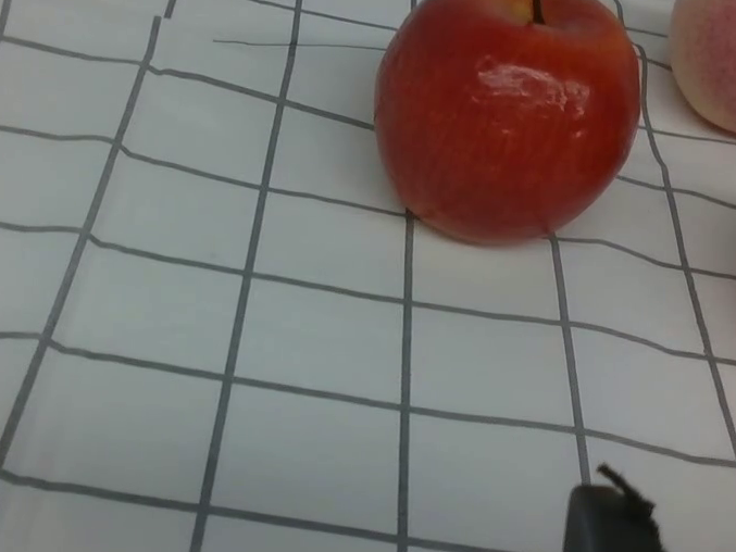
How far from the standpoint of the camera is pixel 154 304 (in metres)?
0.266

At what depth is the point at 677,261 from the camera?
33.6 cm

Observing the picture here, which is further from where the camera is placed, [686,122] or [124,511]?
[686,122]

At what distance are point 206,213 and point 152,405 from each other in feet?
0.254

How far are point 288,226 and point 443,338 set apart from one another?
0.060 meters

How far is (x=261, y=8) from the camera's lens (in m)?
0.394

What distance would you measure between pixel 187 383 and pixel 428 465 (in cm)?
6.5

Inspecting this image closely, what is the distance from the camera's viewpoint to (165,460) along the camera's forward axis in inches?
9.07

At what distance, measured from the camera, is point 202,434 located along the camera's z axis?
9.38 inches

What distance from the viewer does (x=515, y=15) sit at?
0.275 meters

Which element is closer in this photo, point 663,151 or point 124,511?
point 124,511

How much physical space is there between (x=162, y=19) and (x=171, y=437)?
18.8 cm

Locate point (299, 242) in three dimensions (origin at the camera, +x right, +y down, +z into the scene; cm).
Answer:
(-2.1, -1.0, 29.9)

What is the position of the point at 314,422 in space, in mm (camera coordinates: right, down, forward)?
(-14, 38, 250)

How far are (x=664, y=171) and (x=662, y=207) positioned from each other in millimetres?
22

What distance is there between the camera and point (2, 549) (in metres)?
0.204

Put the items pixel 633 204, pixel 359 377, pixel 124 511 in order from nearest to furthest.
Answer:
pixel 124 511
pixel 359 377
pixel 633 204

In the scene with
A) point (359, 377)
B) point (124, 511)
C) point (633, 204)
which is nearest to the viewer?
point (124, 511)

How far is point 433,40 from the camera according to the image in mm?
270

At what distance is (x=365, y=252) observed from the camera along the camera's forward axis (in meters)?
0.303

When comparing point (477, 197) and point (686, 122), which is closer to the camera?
point (477, 197)

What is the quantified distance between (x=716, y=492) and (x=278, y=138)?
6.88 inches

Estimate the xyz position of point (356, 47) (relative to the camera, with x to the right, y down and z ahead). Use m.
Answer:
(-0.005, -0.089, 0.387)
